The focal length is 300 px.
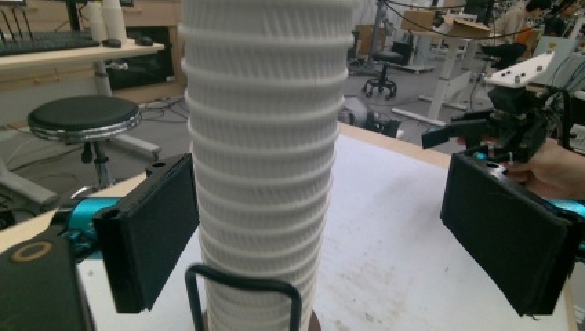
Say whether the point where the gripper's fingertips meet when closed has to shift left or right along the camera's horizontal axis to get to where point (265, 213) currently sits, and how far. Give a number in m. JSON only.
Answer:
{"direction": "left", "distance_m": 0.022}

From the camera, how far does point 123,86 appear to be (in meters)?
2.533

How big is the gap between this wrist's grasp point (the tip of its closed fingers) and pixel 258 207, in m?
0.039

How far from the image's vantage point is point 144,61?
261.0 cm

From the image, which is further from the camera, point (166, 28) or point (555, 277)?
point (166, 28)

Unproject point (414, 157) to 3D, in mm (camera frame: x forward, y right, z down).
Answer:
(603, 245, -15)

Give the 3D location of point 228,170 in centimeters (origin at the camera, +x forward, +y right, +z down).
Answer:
(13.3, -2.9, 0.2)

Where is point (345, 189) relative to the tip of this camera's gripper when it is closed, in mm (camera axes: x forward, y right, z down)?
(364, 74, 31)

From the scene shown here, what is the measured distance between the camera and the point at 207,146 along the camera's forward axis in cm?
13.1

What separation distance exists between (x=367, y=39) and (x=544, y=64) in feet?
13.792

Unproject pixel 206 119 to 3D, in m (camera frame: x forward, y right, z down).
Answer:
(0.126, -0.036, -0.019)

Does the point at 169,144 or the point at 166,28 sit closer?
the point at 169,144

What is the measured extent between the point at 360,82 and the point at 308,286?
3935 millimetres

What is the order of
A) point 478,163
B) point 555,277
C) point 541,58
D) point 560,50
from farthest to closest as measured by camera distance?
point 560,50 → point 541,58 → point 478,163 → point 555,277

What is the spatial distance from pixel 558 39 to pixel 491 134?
14.755 ft

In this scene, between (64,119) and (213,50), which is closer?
(213,50)

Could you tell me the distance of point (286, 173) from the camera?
0.441ft

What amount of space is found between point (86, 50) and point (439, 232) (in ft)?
5.112

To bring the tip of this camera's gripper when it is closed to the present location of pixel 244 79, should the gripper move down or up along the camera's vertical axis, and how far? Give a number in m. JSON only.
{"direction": "up", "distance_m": 0.040}

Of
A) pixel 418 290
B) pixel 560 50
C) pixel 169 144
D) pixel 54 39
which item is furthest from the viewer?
pixel 560 50

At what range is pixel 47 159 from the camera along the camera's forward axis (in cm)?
177.6

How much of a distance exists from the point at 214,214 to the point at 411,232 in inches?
12.83

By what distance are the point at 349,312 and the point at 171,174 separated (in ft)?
0.878

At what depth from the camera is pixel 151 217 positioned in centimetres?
6.9

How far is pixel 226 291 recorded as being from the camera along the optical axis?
17.1 centimetres

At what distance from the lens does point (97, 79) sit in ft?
5.634

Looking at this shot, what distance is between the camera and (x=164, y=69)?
2.776 meters
